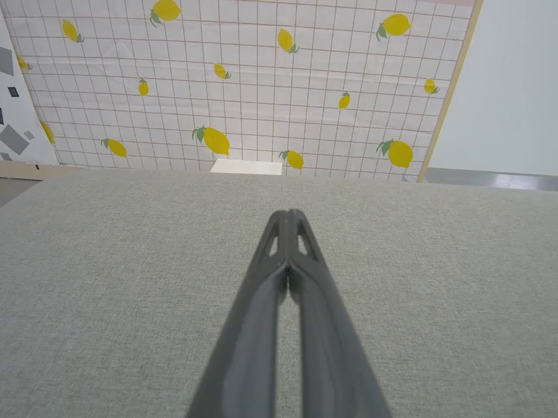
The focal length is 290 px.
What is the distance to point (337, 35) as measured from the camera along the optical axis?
712mm

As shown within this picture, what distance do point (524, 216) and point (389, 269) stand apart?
231 millimetres

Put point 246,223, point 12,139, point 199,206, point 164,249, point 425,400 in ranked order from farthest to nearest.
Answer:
point 12,139
point 199,206
point 246,223
point 164,249
point 425,400

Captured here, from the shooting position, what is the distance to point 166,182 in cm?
38.4

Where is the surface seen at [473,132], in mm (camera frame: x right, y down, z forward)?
(710, -282, 1014)

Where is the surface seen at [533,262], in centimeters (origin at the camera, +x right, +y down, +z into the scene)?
(25.2, 5.4, 27.5)

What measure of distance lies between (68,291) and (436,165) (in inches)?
46.99

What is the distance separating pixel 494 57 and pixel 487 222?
33.99 inches

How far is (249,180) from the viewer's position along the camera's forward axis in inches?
15.53

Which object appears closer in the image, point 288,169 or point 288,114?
point 288,114

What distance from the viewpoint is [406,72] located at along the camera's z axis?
752mm

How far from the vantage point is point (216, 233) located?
292mm

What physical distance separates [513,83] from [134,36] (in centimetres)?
118.9

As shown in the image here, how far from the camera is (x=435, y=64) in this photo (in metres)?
0.737

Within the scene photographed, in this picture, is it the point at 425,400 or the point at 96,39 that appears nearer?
the point at 425,400

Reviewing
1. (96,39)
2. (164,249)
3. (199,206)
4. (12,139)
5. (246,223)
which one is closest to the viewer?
(164,249)

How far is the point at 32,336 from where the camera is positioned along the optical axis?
0.645 ft

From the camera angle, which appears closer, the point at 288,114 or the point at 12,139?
the point at 288,114

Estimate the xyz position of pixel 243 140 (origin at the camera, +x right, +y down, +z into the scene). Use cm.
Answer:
(-11.2, -21.8, 89.0)

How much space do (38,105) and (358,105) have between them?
98.9 cm

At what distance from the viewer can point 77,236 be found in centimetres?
28.5

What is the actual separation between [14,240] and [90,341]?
6.89 inches

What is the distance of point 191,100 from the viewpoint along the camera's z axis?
2.698ft
